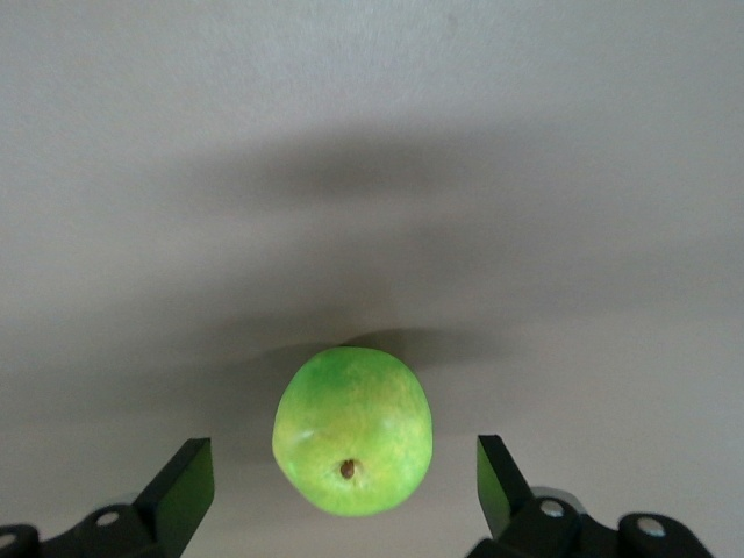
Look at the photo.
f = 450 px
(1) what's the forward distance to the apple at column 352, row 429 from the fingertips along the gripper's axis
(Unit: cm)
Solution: 4.3 centimeters
